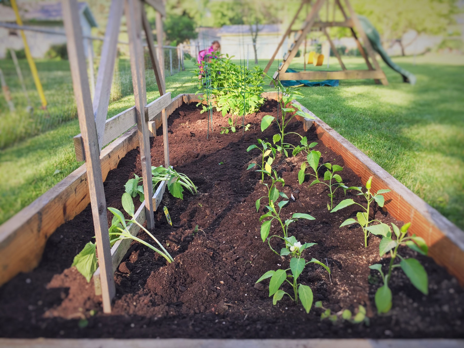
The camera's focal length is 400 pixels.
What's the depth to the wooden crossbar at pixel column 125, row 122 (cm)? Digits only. 193
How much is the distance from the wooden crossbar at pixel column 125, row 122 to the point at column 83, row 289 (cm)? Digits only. 79
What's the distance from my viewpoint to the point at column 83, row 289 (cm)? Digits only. 155
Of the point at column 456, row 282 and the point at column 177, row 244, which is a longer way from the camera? point at column 177, row 244
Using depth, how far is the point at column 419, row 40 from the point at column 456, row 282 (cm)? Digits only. 96
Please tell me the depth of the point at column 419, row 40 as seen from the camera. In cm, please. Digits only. 165
